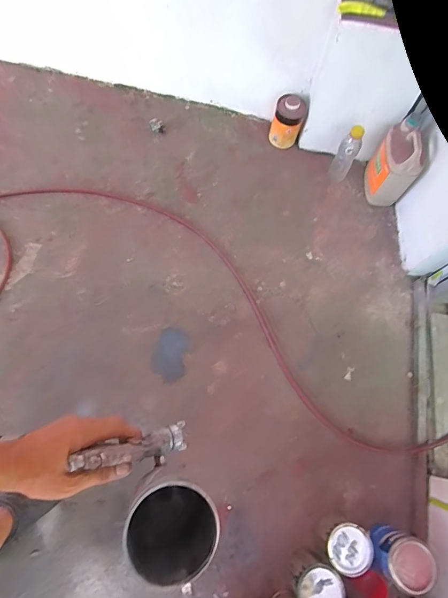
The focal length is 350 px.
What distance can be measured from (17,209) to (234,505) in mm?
1129

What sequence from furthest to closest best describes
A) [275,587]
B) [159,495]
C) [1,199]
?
[1,199], [275,587], [159,495]

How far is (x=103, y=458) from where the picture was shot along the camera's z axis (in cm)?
36.7

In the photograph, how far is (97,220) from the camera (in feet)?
3.864

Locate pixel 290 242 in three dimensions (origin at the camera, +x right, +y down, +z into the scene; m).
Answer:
(0.228, -0.195, 1.203)

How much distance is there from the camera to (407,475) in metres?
0.961

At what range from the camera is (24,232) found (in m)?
1.141

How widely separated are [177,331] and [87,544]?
0.570m

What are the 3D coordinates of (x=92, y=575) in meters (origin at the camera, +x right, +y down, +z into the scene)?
(-0.315, 0.661, 0.841)

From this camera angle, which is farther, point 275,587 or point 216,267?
point 216,267

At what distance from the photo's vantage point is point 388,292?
1174 millimetres

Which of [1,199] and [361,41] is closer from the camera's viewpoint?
[361,41]

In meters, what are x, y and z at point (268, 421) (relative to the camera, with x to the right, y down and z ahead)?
(0.124, 0.345, 0.990)

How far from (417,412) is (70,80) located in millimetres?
1697

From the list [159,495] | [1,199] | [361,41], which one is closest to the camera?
[159,495]

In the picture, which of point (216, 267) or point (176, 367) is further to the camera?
point (216, 267)

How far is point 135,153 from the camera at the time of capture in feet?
4.204

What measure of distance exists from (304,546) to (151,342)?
68.2 centimetres

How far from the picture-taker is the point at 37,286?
43.09 inches

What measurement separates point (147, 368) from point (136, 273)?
0.309m

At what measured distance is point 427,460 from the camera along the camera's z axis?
38.54 inches

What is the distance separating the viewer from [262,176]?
50.60 inches

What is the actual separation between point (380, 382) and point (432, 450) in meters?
0.226
